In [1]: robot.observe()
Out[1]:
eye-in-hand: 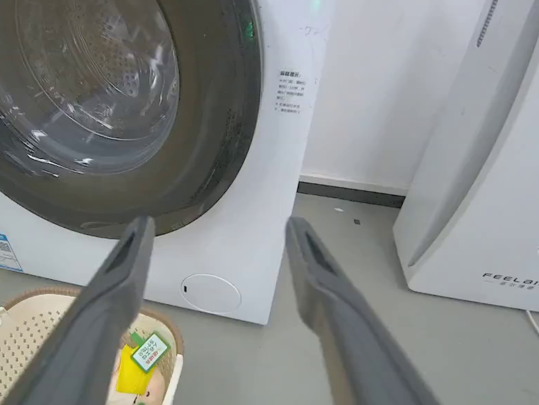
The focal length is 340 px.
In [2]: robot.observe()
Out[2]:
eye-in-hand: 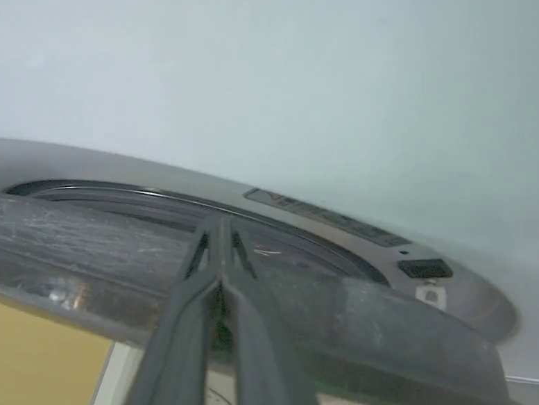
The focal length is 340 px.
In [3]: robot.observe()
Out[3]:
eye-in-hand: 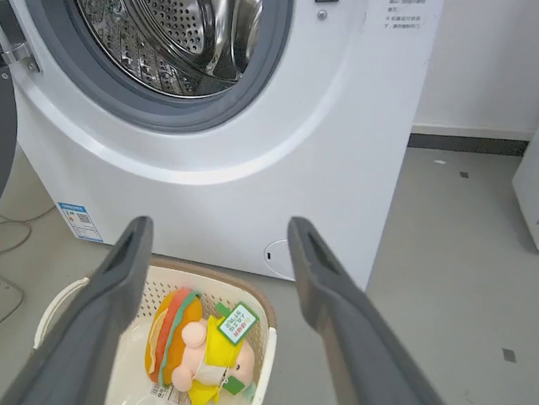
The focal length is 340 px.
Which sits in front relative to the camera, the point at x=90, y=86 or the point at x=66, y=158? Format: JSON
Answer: {"answer": "point at x=90, y=86"}
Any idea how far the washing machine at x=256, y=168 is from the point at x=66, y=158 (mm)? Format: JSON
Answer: {"answer_mm": 339}
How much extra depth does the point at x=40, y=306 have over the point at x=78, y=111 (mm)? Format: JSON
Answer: {"answer_mm": 131}
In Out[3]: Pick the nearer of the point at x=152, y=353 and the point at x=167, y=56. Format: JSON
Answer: {"answer": "point at x=152, y=353"}
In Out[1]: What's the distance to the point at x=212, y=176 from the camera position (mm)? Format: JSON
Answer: {"answer_mm": 413}
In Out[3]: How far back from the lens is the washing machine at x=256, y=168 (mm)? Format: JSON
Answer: {"answer_mm": 473}
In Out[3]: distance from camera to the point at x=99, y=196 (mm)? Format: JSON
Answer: {"answer_mm": 592}
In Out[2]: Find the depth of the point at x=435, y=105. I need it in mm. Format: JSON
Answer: {"answer_mm": 81}
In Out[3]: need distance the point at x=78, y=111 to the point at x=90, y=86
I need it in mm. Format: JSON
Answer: {"answer_mm": 59}
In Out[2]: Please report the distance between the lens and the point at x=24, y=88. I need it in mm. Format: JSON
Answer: {"answer_mm": 94}
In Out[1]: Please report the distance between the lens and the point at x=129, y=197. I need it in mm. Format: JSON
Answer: {"answer_mm": 466}
